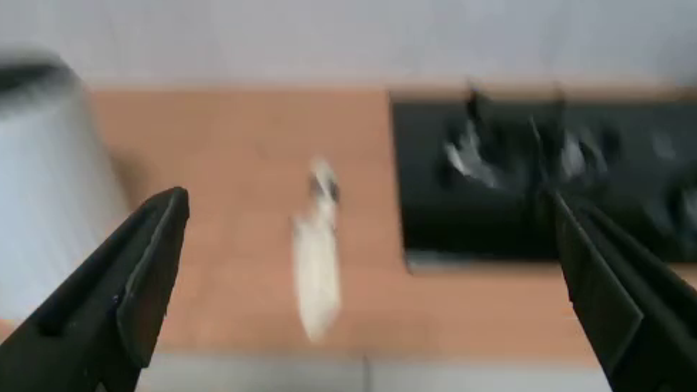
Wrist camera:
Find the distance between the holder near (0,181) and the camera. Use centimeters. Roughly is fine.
about 34cm

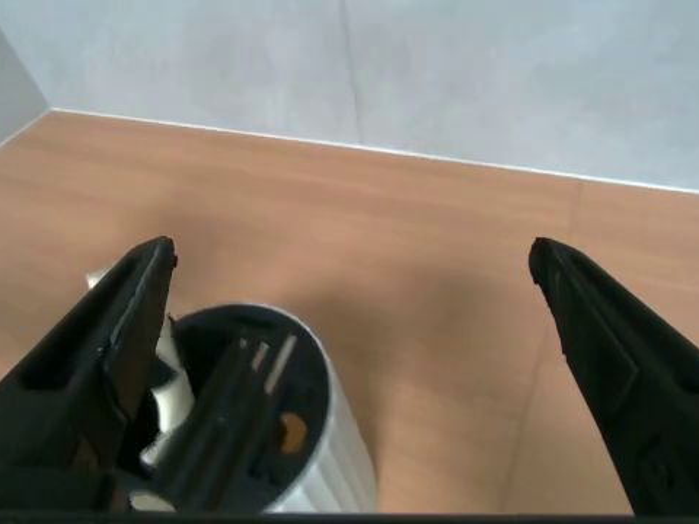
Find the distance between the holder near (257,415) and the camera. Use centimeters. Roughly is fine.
about 27cm

